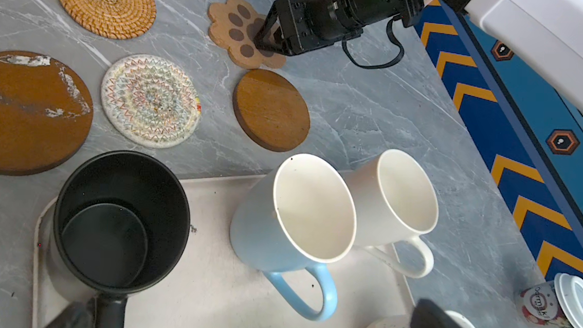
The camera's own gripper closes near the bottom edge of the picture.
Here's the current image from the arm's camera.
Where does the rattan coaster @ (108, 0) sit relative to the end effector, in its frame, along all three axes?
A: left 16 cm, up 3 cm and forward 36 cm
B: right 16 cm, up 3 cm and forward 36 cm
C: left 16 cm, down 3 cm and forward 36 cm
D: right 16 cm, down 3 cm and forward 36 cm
A
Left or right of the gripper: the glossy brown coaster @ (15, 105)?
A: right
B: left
B
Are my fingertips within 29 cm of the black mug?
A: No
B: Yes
B
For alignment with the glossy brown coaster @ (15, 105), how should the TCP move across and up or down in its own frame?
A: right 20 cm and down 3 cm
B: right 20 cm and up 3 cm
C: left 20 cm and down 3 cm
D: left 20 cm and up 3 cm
C
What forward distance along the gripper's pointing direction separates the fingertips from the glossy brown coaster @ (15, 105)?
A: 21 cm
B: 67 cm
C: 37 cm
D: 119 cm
A
